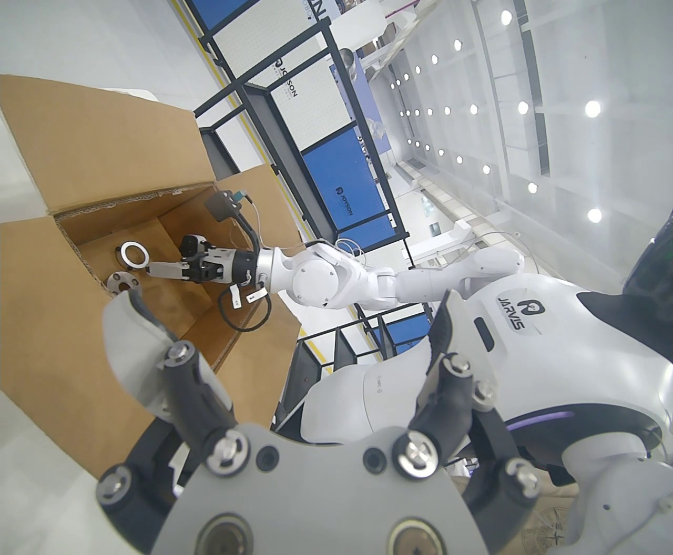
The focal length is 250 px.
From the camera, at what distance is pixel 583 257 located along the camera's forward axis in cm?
399.6

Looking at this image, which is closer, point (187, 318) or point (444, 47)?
point (187, 318)

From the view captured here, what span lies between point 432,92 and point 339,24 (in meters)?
2.915

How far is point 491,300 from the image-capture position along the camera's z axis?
41.2 centimetres

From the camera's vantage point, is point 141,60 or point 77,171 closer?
point 77,171

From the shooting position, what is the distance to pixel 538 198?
4.516 meters

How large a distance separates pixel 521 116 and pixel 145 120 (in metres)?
5.812

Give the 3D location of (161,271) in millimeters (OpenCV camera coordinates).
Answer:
(-239, -15, 371)

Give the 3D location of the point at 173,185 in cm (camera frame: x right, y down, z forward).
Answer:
(-20.8, -13.6, 34.8)

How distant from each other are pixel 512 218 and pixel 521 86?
2364 mm

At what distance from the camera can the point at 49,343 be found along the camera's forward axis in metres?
0.166

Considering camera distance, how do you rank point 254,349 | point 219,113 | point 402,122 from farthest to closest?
point 402,122
point 219,113
point 254,349

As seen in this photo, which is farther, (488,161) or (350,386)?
(488,161)

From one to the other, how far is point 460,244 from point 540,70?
3.248 meters

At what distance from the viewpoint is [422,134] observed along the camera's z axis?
20.644 ft

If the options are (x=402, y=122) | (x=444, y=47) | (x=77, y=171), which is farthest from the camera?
(x=402, y=122)

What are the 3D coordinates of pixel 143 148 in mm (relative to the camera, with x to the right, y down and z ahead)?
(-223, -167, 302)

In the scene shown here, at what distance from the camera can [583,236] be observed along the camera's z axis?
397.8 cm

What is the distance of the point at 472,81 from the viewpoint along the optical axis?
4469mm

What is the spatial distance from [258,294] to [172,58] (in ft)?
8.156

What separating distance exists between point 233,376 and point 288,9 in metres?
3.301

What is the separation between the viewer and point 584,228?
3.917 meters

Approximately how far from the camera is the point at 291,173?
1014mm
